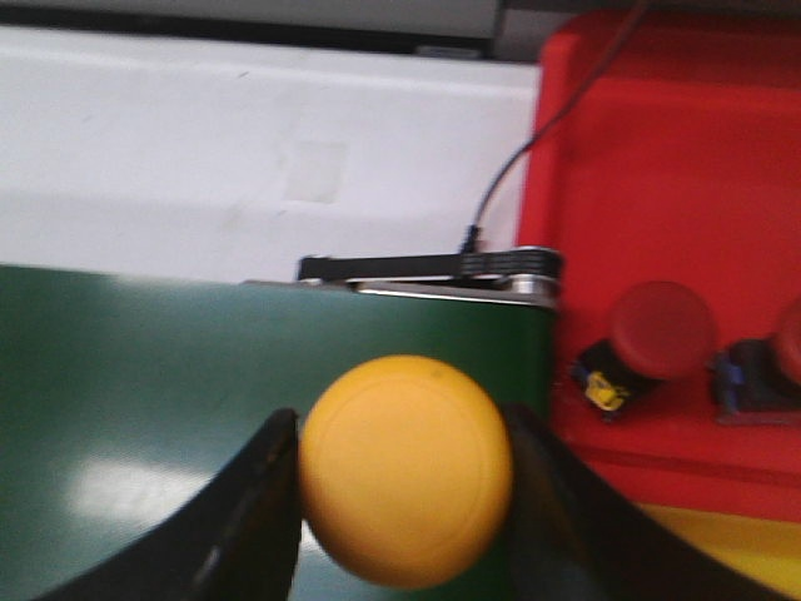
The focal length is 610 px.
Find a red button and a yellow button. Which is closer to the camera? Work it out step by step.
Red button: at (663, 324), depth ≈ 22.5 cm
Yellow button: at (407, 456), depth ≈ 10.3 cm
Depths: 10.3 < 22.5
Closer: yellow button
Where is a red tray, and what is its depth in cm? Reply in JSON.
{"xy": [668, 178], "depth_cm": 33.9}
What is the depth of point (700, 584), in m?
0.062
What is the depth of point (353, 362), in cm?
23.5
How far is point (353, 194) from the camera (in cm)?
35.1
